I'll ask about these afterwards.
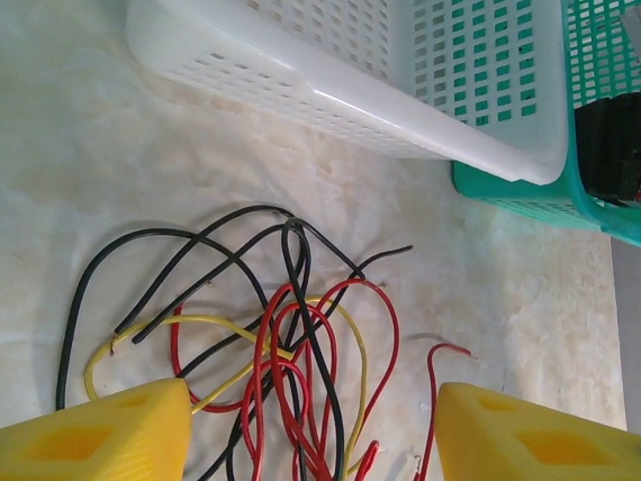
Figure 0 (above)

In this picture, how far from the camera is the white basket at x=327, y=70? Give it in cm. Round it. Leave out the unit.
14
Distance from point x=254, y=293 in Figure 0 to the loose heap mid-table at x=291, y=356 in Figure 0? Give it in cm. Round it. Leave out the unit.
4
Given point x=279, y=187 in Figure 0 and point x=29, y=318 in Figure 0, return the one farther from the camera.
point x=279, y=187 in Figure 0
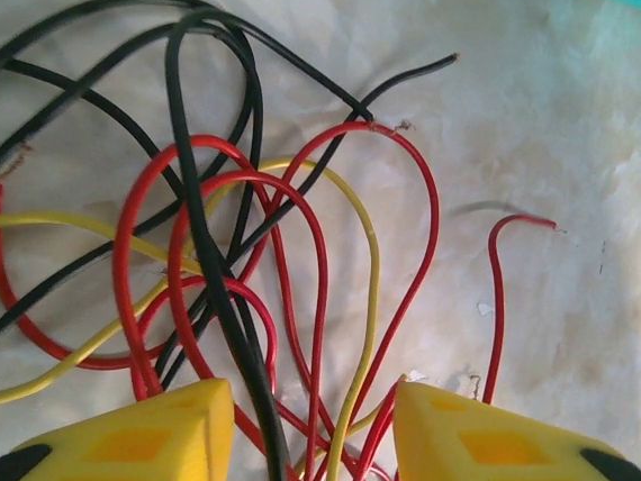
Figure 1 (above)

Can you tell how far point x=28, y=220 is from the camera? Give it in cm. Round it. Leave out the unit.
11
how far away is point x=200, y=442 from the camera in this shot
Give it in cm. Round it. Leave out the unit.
7
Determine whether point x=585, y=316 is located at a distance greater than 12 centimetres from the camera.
Yes.
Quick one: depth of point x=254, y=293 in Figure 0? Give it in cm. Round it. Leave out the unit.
24
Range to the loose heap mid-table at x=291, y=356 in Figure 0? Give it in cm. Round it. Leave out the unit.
24
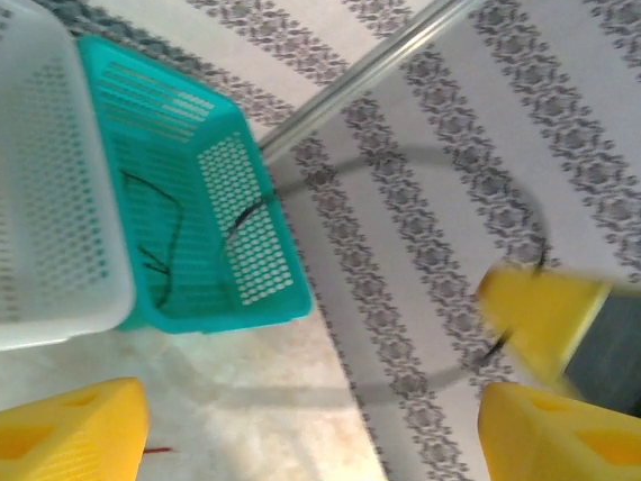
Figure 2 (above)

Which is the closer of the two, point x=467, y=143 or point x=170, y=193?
point x=170, y=193
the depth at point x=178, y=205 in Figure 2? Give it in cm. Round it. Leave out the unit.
61
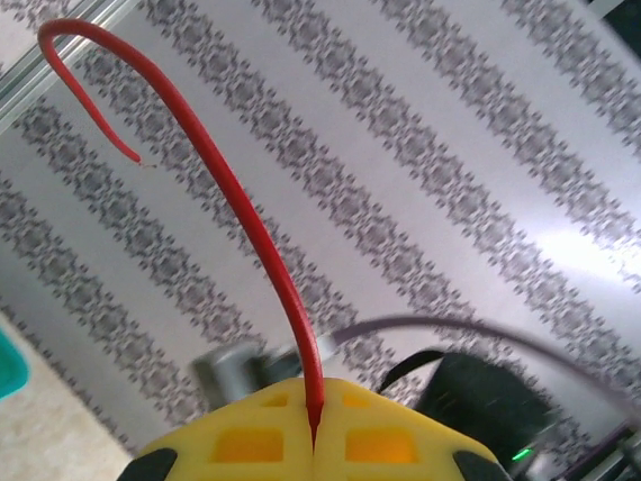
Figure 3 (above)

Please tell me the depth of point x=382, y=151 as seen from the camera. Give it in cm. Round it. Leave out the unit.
67
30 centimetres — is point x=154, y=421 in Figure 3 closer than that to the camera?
No.
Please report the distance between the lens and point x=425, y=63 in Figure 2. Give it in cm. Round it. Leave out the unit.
77
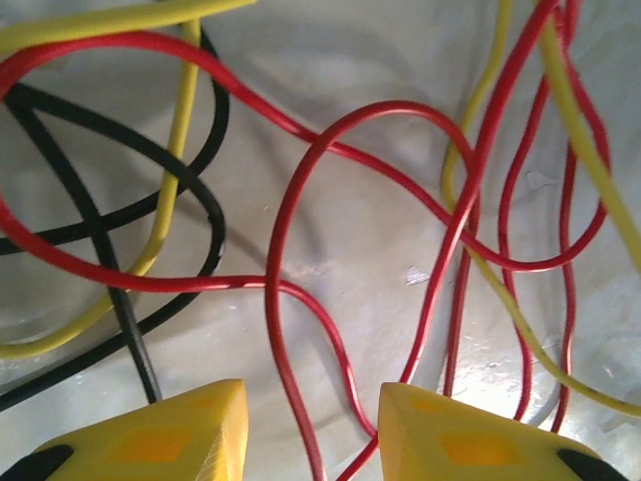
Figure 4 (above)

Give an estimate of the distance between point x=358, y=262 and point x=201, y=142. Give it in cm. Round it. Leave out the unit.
5
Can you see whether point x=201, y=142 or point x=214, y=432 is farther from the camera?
point x=201, y=142
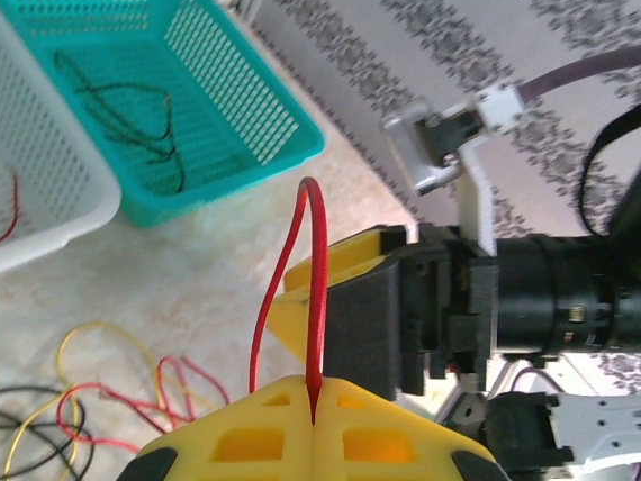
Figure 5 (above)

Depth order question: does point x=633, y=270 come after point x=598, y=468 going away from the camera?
No.
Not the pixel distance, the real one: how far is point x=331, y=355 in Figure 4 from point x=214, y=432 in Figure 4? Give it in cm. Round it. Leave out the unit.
7
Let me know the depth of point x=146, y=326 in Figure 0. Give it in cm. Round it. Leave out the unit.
19
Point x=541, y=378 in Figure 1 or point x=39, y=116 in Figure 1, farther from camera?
point x=541, y=378 in Figure 1
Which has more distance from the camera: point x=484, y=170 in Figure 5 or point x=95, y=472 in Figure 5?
point x=484, y=170 in Figure 5
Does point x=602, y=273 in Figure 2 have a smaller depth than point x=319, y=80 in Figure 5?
Yes.
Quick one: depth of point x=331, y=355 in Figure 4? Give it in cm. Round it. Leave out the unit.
13
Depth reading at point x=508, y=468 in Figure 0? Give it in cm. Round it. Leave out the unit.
6
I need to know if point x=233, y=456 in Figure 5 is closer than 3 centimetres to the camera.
No.
